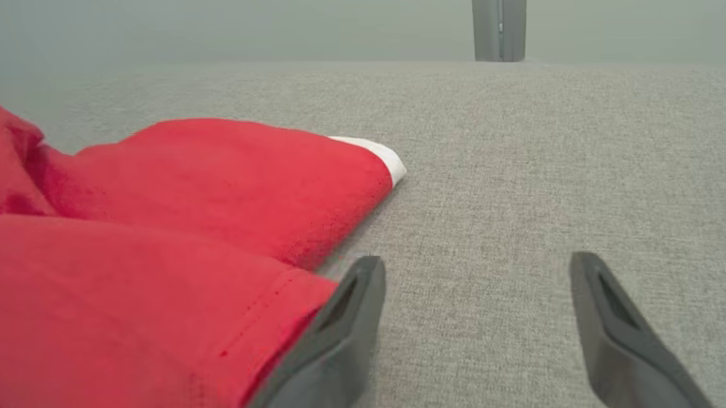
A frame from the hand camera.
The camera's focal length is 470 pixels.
Which is the more distant of the spot at pixel 140,119 and the spot at pixel 98,323?
The spot at pixel 140,119

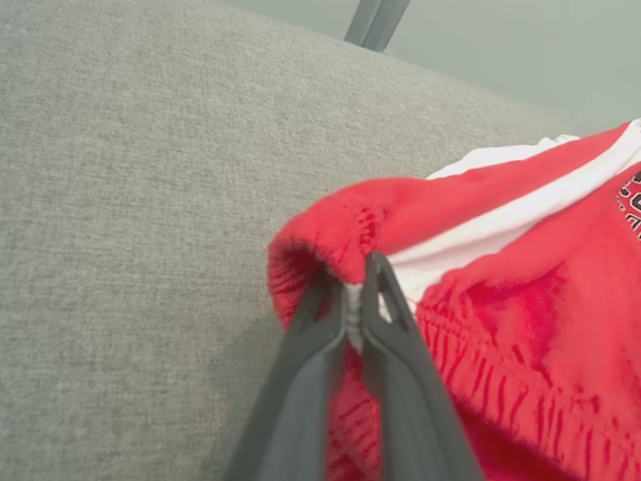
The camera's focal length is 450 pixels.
Which is the more distant of the spot at pixel 321,187 and the spot at pixel 87,368?
The spot at pixel 321,187

